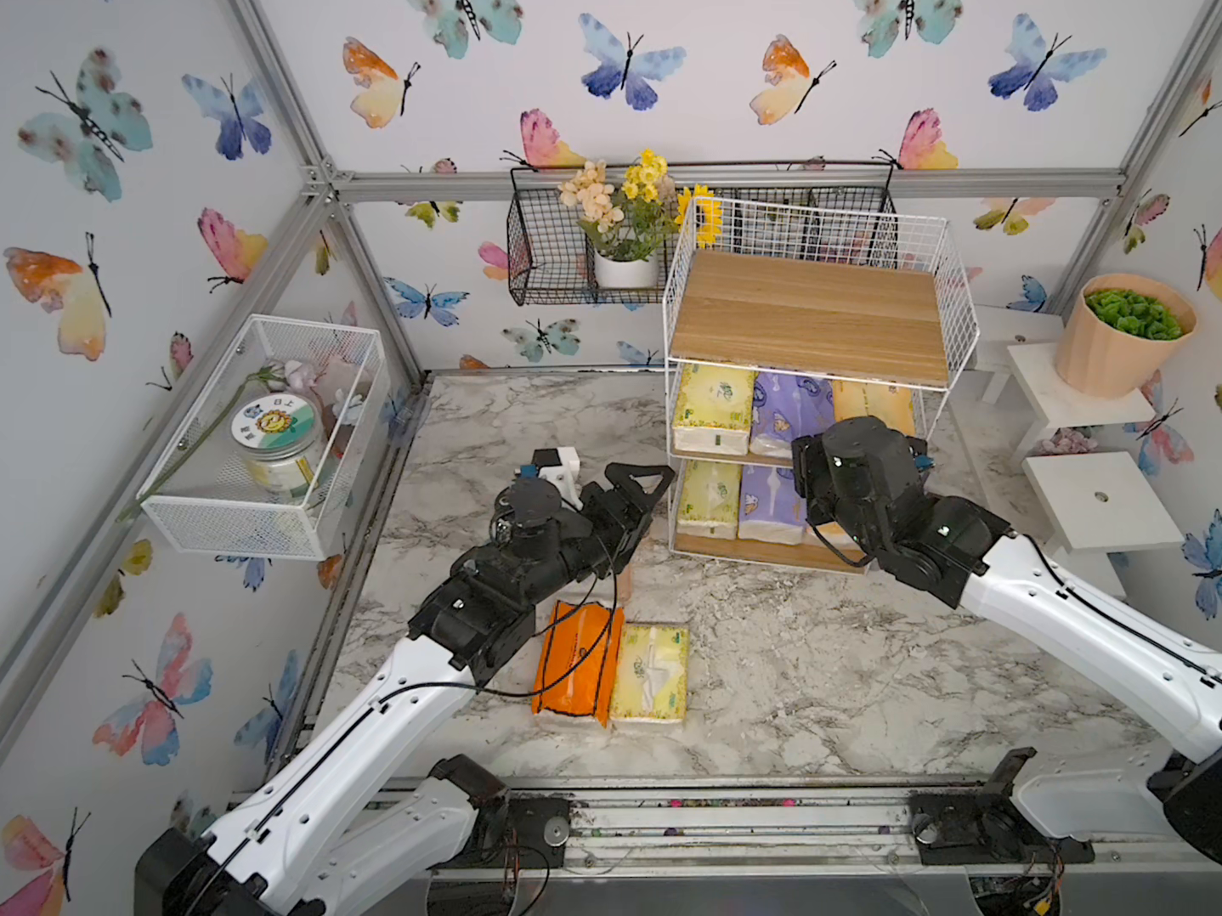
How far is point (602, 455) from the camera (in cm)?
111.3
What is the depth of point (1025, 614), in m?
0.488
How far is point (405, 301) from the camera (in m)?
1.135
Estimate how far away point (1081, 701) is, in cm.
85.2
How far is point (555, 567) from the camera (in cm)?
59.7
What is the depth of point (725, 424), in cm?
76.6
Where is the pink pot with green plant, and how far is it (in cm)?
(1120, 333), 78.8 cm
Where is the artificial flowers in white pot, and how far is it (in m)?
(627, 236), 0.939 m
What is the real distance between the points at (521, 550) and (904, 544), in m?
0.323
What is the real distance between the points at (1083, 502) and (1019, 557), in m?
0.447
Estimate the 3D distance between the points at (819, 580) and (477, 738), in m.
0.519
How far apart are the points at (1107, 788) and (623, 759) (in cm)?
52.5
